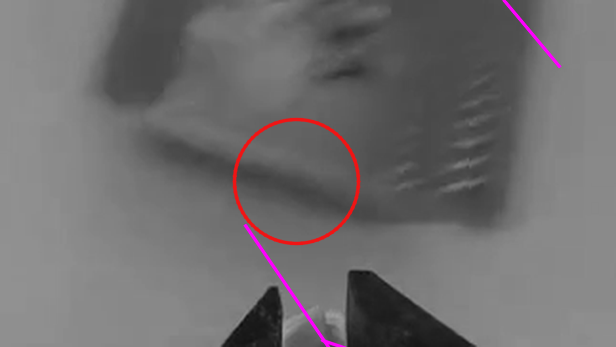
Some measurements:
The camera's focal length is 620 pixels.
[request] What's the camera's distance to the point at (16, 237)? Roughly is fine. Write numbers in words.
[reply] one hundred seventy-five millimetres
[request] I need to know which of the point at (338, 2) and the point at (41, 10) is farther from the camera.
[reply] the point at (338, 2)
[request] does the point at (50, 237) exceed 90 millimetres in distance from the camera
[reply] yes
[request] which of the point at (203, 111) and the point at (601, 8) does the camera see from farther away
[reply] the point at (601, 8)
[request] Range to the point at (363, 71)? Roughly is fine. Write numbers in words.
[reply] two hundred twenty-five millimetres
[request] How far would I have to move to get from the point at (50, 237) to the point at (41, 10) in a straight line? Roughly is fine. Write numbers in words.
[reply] seventy-seven millimetres
